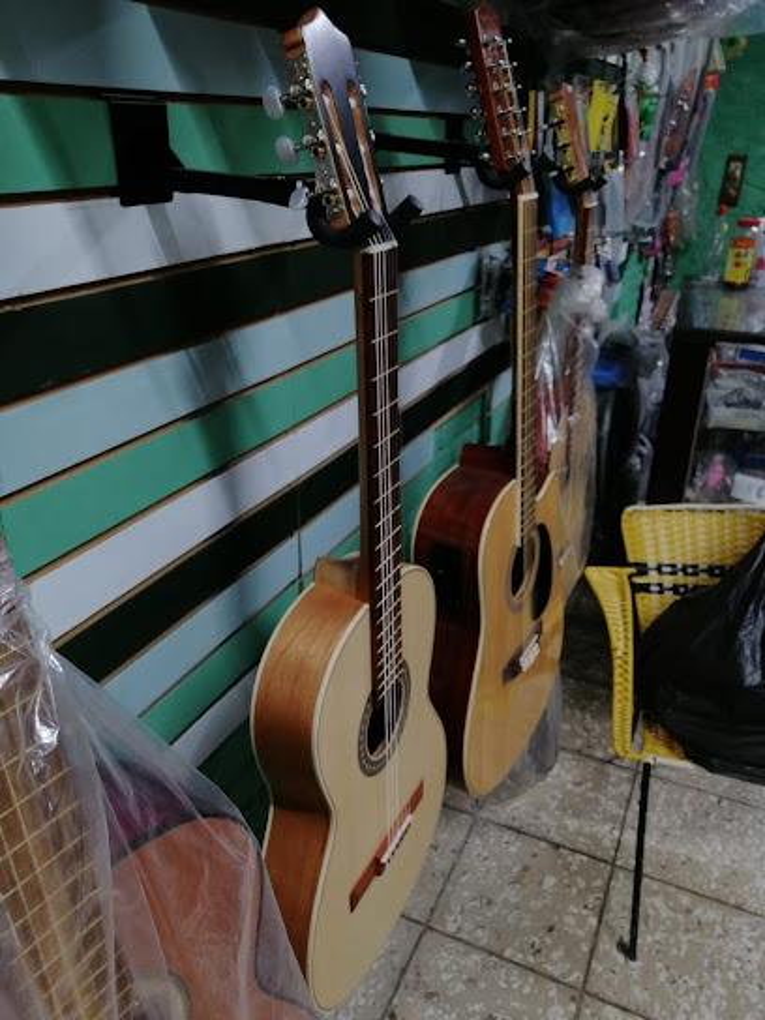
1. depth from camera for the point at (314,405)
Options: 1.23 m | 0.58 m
1.23 m
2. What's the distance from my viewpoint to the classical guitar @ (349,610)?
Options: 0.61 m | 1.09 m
1.09 m
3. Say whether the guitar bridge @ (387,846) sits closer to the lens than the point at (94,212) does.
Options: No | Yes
No
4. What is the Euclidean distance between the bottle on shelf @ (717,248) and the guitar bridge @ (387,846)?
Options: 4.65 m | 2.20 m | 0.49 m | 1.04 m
2.20 m
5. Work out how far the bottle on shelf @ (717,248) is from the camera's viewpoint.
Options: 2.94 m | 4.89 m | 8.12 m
2.94 m
